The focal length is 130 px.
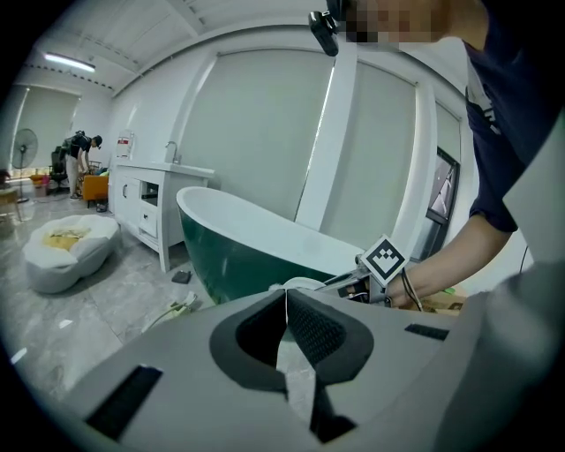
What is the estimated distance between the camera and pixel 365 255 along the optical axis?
0.205m

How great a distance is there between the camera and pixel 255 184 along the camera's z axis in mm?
1165

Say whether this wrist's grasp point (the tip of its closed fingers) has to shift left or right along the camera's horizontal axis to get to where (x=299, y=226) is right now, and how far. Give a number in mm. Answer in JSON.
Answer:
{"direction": "right", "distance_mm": 120}

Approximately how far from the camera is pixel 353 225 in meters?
1.106

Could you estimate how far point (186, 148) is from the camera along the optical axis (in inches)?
47.01

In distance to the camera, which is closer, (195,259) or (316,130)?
(195,259)

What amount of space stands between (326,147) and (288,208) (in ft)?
1.928

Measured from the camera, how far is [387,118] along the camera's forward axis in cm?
87.2

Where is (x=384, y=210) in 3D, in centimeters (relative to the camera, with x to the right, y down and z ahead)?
(92.9, -12.6, 104.1)

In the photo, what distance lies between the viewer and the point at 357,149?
985 mm

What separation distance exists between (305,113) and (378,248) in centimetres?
131.1

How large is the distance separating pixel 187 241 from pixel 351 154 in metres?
1.288

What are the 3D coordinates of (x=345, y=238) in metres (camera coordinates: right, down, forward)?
(0.570, 0.131, 1.137)

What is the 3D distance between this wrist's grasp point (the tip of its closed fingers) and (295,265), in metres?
0.290

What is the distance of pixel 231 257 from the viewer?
0.385 metres

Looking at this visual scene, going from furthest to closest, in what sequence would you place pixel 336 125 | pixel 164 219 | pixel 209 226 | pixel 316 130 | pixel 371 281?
pixel 316 130 → pixel 336 125 → pixel 164 219 → pixel 209 226 → pixel 371 281

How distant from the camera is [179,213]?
407mm

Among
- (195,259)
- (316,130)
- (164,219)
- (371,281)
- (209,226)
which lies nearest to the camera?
(371,281)

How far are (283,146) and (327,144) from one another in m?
0.381

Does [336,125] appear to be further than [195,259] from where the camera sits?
Yes

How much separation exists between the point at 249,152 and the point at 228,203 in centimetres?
57.4

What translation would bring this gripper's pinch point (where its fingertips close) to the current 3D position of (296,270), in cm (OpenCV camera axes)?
(3.4, 8.8, 28.4)

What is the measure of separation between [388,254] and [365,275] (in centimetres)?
5.3

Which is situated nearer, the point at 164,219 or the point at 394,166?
the point at 164,219

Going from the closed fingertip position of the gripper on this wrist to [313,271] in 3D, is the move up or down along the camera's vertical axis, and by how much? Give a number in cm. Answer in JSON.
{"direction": "down", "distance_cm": 9.2}

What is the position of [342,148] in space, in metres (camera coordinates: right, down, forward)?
(0.512, -0.653, 1.003)

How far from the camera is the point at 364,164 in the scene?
100.0 centimetres
